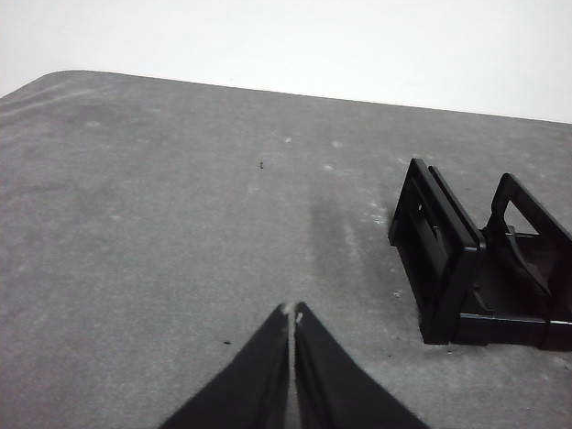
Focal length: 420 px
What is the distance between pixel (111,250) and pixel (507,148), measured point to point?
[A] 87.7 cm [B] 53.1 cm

B

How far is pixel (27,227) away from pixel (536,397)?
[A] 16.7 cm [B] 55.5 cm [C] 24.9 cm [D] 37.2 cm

D

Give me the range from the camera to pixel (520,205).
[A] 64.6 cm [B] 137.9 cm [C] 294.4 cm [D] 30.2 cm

D

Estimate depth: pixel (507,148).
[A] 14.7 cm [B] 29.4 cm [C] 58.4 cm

C

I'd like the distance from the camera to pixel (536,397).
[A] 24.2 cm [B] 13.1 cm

A

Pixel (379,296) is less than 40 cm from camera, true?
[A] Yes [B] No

A

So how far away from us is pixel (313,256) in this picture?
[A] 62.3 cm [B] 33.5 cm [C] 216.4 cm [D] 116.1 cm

B

